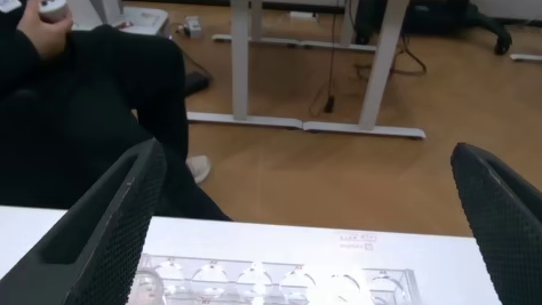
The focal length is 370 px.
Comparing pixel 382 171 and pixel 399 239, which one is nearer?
pixel 399 239

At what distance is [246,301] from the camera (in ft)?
1.166

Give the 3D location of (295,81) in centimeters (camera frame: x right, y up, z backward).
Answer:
(14.4, 40.5, -215.1)

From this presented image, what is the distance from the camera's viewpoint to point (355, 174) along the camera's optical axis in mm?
1568

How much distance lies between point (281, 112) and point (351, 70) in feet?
2.145

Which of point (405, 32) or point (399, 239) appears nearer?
point (399, 239)

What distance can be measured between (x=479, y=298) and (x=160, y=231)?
354 millimetres

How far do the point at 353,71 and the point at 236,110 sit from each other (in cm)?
90.1

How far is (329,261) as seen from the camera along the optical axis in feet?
1.319

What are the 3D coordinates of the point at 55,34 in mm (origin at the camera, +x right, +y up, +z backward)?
(-463, 253, -818)

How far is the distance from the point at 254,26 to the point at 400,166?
1.404 meters

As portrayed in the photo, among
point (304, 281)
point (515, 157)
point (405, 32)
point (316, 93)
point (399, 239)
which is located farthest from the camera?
point (405, 32)

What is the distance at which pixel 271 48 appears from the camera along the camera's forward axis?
2.462 m

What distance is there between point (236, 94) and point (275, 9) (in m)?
1.632

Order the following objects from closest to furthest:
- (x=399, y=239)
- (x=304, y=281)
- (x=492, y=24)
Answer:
1. (x=304, y=281)
2. (x=399, y=239)
3. (x=492, y=24)

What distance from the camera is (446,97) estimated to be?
208.4cm

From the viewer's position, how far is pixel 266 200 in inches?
56.61

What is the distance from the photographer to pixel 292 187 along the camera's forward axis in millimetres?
1493

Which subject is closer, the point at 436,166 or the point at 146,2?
the point at 436,166

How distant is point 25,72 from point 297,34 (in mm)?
2131

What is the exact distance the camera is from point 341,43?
249.9 centimetres

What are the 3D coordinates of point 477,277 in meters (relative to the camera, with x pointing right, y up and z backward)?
(0.225, -0.136, -0.391)

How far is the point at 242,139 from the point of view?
1718 mm
